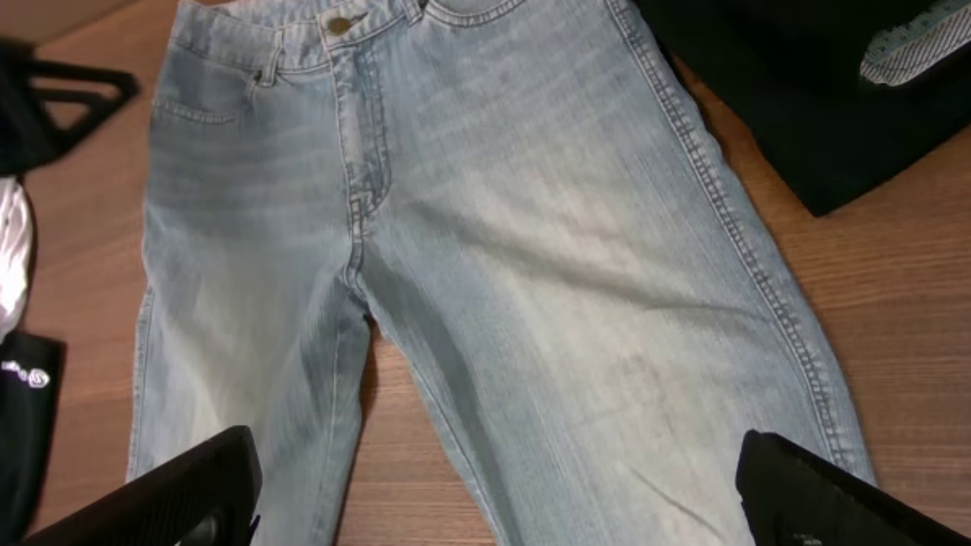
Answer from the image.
Input: From the camera's view, if a tape measure were pulled out from the gripper to reach the denim at <440, 171>, which way would it extend, left or right?
Output: Left.
Input: If the image were rotated 180 degrees, which side would the black garment at <769, 28> be on, left or right?
Output: Left.
Input: From the camera's perspective, if the gripper moves sideways to knock the denim at <440, 171> aside, is the gripper side closest to the denim at <440, 171> its left or right?
Output: Left.
